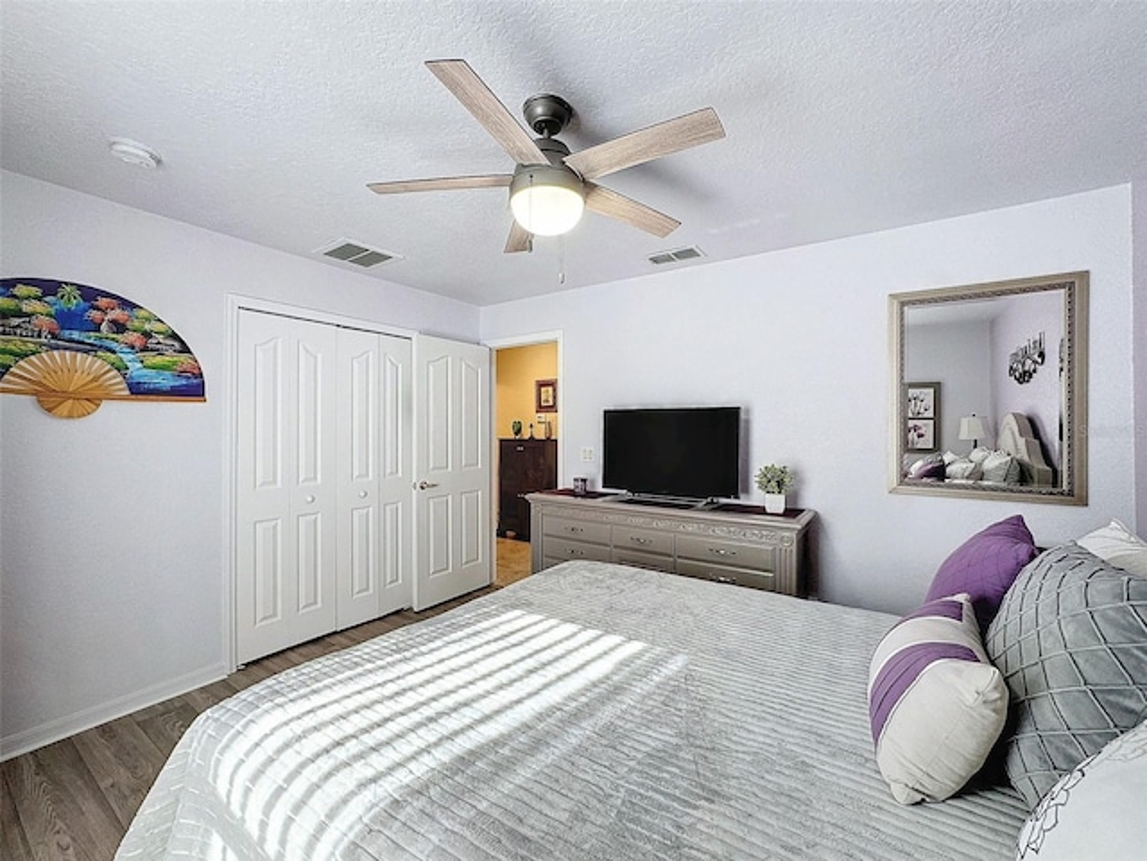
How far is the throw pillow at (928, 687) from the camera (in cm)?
94.4
